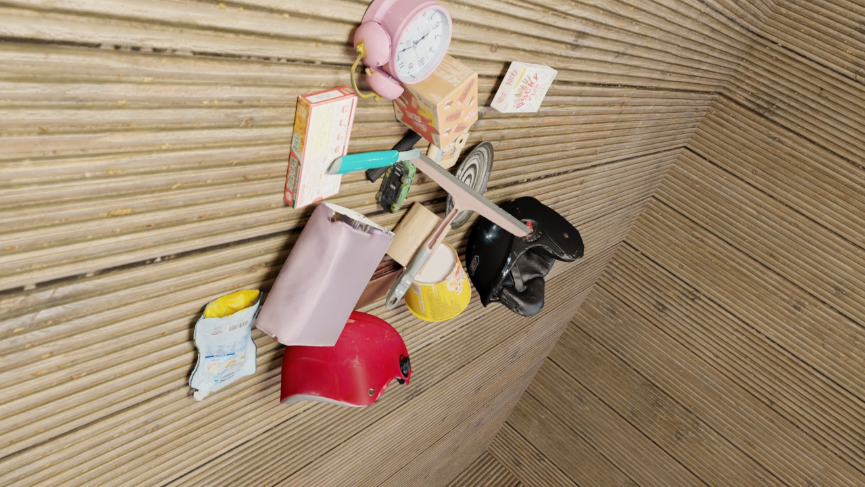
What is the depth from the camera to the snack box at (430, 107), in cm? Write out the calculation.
Opposite edges: (464, 64), (416, 132)
Real span across the line of sight ≈ 11.5 cm
Span in pixels = √((464 - 416)² + (132 - 64)²) = 83 px
Focal length ≈ 620 px
Distance = focal length · real span / span in pixels = 620 · 11.5 / 83 = 85.9 cm
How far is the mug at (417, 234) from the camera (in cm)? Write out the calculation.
Opposite edges: (429, 209), (392, 259)
Real span across the line of sight ≈ 11.1 cm
Span in pixels = √((429 - 392)² + (259 - 209)²) = 62 px
Distance = focal length · real span / span in pixels = 620 · 11.1 / 62 = 111.0 cm
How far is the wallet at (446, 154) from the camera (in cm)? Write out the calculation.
Opposite edges: (425, 153), (468, 135)
Real span across the line of sight ≈ 7.8 cm
Span in pixels = √((468 - 425)² + (153 - 135)²) = 47 px
Distance = focal length · real span / span in pixels = 620 · 7.8 / 47 = 102.9 cm
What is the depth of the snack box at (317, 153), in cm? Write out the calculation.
Opposite edges: (328, 88), (312, 203)
Real span across the line of sight ≈ 14.7 cm
Span in pixels = √((328 - 312)² + (203 - 88)²) = 116 px
Distance = focal length · real span / span in pixels = 620 · 14.7 / 116 = 78.6 cm
